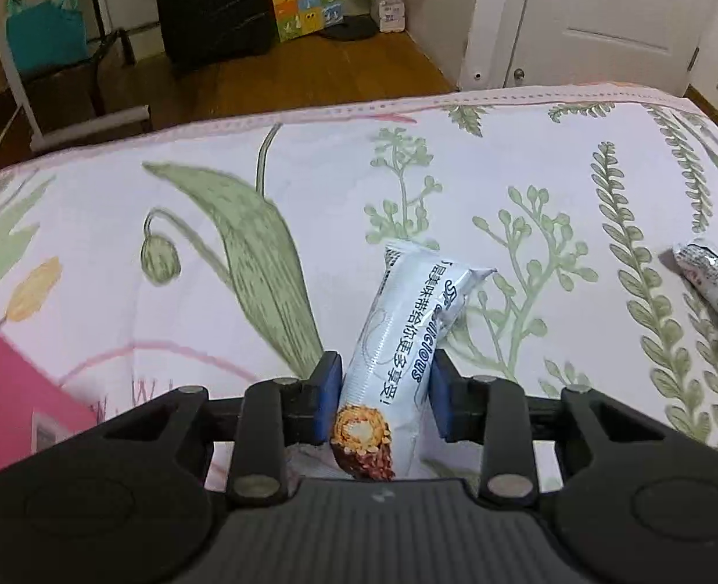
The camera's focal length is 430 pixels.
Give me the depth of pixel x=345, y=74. 118.6 cm from the camera.
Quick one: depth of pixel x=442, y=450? Around 16.8 cm.
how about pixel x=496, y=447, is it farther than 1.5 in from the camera Yep.
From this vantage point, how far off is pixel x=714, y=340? Around 19.4 cm.
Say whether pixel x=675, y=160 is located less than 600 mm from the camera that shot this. Yep.
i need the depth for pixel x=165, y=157 Estimated at 28.8 cm.
